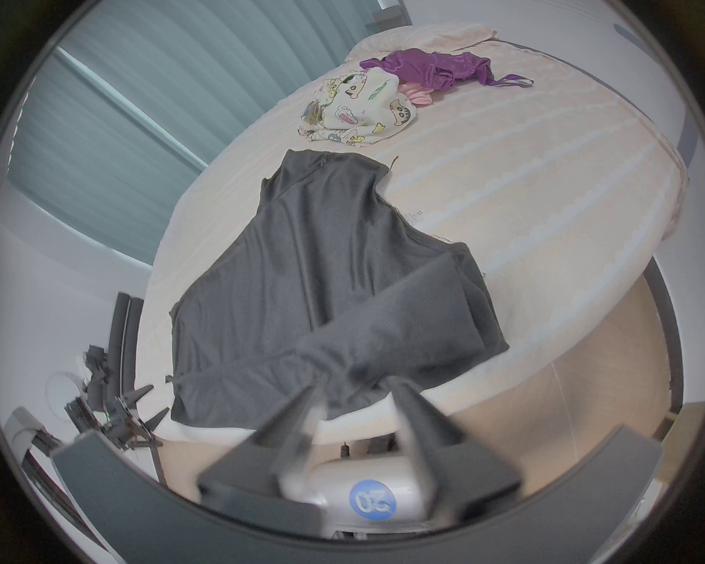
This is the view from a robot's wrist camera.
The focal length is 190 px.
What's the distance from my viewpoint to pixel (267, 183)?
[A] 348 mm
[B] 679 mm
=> [A]
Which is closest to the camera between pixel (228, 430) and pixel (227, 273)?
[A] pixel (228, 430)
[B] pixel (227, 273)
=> [A]
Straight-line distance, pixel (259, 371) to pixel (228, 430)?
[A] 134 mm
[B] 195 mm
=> [A]
